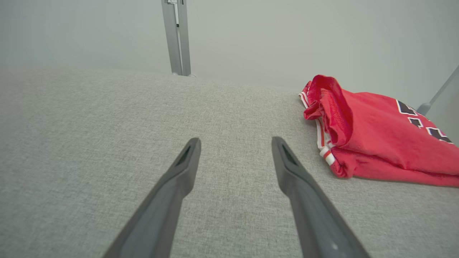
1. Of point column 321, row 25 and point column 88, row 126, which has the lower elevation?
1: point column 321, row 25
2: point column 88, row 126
2
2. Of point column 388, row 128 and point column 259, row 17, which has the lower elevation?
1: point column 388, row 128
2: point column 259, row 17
1
